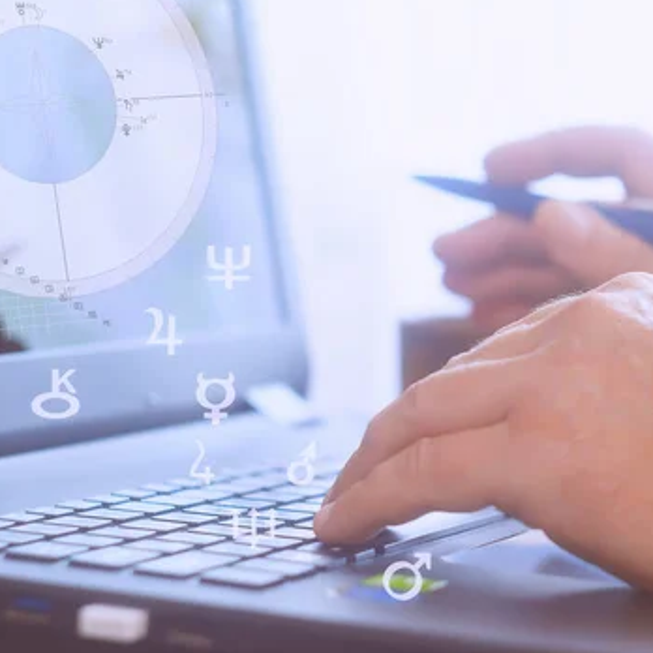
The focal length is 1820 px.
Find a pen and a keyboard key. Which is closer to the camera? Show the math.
Pen: pixel (646, 224), depth ≈ 65.0 cm
Keyboard key: pixel (184, 565), depth ≈ 43.9 cm
Comparison: 43.9 < 65.0
Answer: keyboard key
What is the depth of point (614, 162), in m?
0.709
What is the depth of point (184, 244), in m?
0.558
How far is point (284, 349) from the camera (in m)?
0.655
